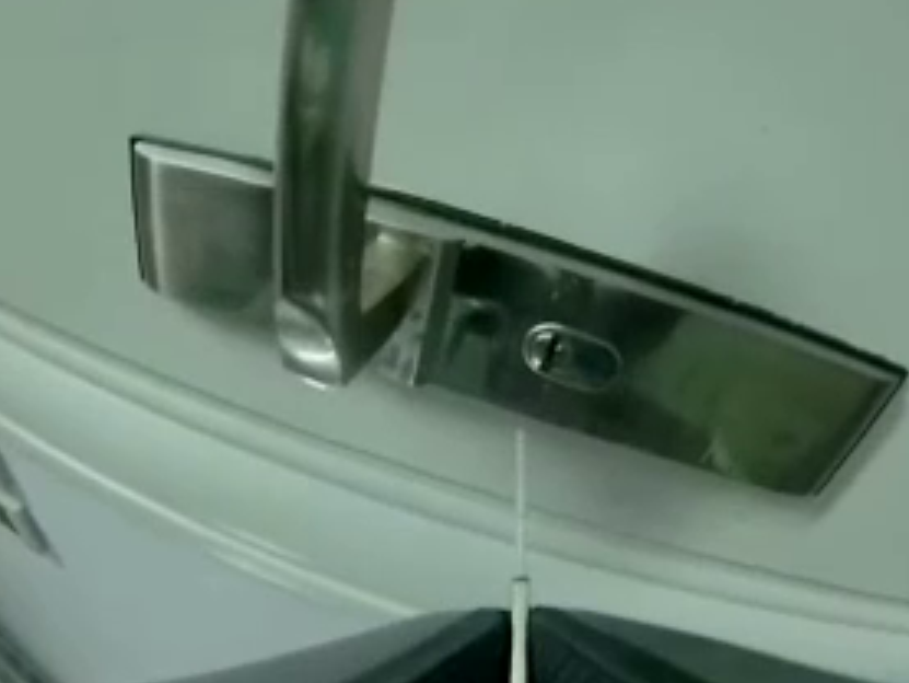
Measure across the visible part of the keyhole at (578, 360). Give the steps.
True size ≈ 3.7 cm
Opposite edges: (523, 339), (618, 376)
Size in the image = √((618 − 523)² + (376 − 339)²) = 102 px
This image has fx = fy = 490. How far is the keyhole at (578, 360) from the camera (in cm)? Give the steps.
Depth = focal length × true size / size in the image = 490 × 3.7 / 102 = 17.8 cm
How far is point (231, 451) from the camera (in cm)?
24.3
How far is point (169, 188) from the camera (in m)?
0.164
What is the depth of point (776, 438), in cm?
18.2
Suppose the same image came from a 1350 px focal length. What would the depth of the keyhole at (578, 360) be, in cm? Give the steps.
Depth = focal length × true size / size in the image = 1350 × 3.7 / 102 = 49.0 cm
